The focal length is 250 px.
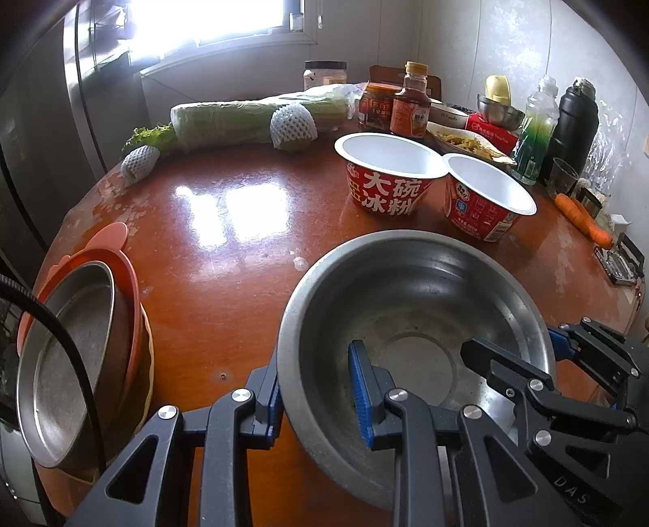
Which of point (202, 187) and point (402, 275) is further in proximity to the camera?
point (202, 187)

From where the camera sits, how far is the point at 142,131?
28.7 centimetres

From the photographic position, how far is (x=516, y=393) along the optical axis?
0.249 feet

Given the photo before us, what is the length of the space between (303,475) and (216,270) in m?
0.150

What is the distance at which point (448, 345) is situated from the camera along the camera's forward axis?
14.0 cm

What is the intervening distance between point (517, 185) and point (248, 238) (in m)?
0.284

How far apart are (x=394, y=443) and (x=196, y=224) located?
0.230m

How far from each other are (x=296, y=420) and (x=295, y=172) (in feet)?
0.873

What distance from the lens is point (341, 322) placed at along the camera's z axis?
0.132 m

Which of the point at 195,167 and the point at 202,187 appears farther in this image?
the point at 195,167

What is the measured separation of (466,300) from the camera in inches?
5.51

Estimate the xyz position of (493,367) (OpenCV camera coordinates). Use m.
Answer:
(0.080, 0.040, 0.091)

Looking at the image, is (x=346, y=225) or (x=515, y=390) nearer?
(x=515, y=390)

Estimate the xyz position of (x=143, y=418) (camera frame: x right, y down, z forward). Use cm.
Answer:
(-8.6, 6.5, 8.2)

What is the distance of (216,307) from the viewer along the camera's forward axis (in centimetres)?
15.6

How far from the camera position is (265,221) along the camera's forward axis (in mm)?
212

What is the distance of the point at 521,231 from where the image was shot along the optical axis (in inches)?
8.89

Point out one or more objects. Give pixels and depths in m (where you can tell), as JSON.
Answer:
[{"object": "wrapped cabbage", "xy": [243, 117], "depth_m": 0.289}, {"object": "sauce bottle", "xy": [409, 105], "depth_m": 0.291}, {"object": "red-brown table", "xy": [227, 228], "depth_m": 0.207}, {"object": "large steel bowl", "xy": [409, 309], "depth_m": 0.149}, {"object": "orange dish", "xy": [130, 290], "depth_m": 0.106}, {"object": "black flask", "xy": [576, 117]}]
